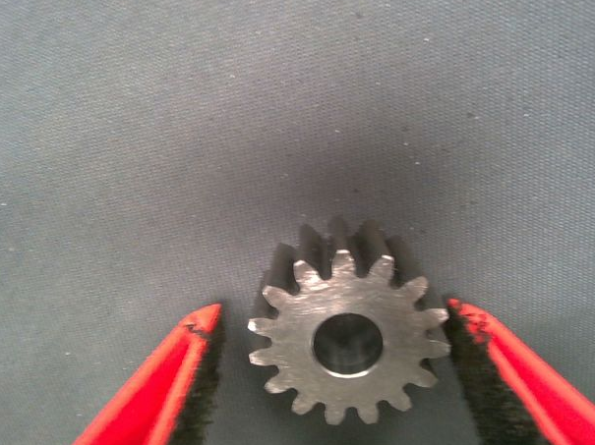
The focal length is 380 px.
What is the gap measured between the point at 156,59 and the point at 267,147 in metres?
0.033

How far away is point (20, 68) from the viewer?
0.291 feet

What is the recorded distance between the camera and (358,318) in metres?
0.092

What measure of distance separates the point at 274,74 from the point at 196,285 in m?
0.060

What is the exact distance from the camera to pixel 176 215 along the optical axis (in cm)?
9.9

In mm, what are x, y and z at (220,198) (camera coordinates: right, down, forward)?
(-20, -6, 97)

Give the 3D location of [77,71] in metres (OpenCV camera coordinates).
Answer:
(-0.052, -0.036, 0.088)

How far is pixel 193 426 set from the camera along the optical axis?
0.232ft

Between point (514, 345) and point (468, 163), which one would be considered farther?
point (468, 163)

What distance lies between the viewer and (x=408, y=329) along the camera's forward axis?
0.081 meters

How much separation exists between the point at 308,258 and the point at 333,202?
0.076 ft

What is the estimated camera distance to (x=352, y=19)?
0.083 meters

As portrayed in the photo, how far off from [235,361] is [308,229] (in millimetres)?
47

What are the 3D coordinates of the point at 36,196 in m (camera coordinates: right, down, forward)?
(-0.068, -0.007, 0.098)

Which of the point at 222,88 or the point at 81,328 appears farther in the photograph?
the point at 81,328

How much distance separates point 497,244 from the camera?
3.92 inches

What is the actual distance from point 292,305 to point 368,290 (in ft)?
0.053

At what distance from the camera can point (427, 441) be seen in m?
0.119

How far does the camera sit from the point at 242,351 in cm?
11.1

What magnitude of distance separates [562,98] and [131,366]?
0.137 metres
